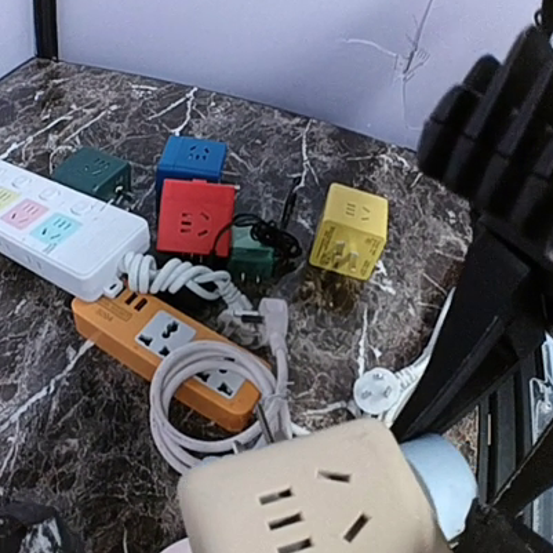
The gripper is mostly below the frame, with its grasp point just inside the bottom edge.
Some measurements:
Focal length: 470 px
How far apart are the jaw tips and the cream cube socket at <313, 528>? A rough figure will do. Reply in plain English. Right now, the cream cube socket at <313, 528> is 1 cm from the gripper tips.
